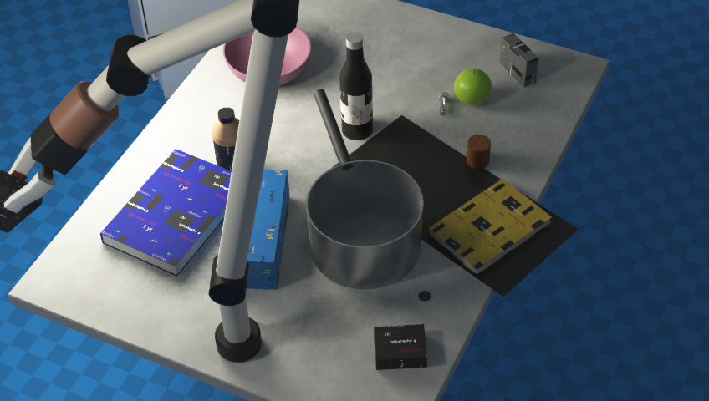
What's the distance to the point at column 388, row 2 from the camera position?

269 cm

distance camera the box seen at column 518, row 59

248 cm

Which one is more in the foreground, the point at column 181, row 390 or the bolt seen at column 443, row 100?

the bolt seen at column 443, row 100

Is it the point at column 578, row 219 or the point at column 453, row 195 that's farther from the camera?

the point at column 578, row 219

